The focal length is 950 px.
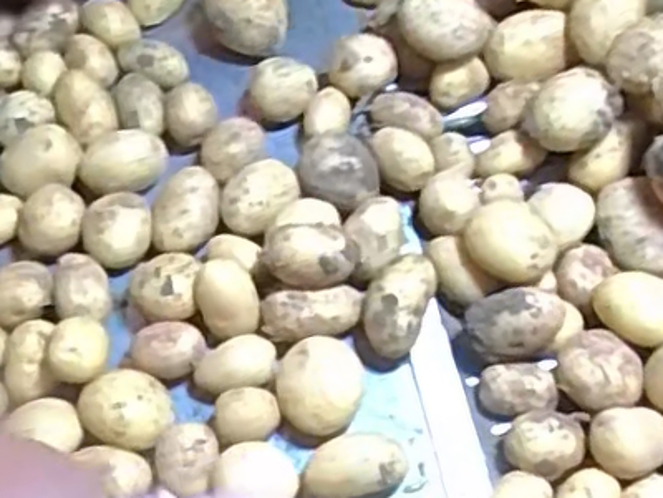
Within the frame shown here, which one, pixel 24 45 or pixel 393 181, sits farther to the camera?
pixel 24 45

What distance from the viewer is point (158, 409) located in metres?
0.538

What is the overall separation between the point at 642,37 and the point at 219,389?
0.323m

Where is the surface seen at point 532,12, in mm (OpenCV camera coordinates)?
(135, -158, 635)

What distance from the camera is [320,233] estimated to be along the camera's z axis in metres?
0.543

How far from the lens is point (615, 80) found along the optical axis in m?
0.575

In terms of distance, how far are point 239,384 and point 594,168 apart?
26.0 centimetres

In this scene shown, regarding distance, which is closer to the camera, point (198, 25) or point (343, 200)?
point (343, 200)

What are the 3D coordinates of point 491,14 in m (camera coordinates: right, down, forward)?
(0.111, -0.162, 0.656)

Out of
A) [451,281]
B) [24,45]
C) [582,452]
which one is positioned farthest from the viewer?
[24,45]

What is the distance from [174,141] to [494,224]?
23.5cm

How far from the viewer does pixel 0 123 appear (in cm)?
63.7

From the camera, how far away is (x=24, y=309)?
1.857 ft

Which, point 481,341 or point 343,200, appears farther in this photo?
point 343,200

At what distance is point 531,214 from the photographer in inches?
21.82

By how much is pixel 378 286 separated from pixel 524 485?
0.446 feet

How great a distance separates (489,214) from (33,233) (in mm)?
284

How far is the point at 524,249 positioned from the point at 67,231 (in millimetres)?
284

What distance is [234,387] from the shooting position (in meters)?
0.546

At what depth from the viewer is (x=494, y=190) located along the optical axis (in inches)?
23.08

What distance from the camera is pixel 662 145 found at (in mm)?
534

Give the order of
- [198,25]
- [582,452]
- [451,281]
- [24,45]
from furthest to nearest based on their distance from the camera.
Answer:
1. [198,25]
2. [24,45]
3. [451,281]
4. [582,452]

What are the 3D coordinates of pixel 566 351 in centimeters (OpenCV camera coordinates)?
(13.3, 5.8, 53.7)
